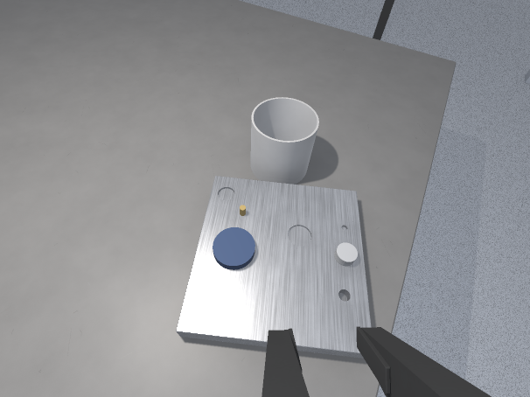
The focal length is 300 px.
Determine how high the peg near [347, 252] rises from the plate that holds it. 13 mm
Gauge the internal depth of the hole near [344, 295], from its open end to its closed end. 13 mm
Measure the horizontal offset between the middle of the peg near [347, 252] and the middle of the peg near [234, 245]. 138 mm
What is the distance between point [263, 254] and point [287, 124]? 219 mm
